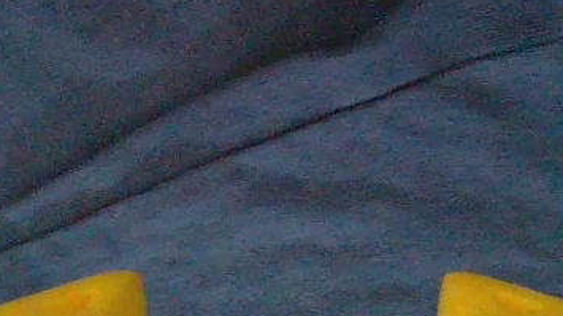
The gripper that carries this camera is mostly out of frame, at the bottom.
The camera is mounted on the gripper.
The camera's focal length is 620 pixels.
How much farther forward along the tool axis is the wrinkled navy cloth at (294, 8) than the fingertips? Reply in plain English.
The approach depth from the fingertips to the wrinkled navy cloth at (294, 8) is about 4.9 centimetres.

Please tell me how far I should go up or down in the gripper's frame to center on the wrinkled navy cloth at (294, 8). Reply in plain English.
The TCP, moving up or down in the end effector's frame to center on the wrinkled navy cloth at (294, 8), needs to go 2.9 centimetres up.

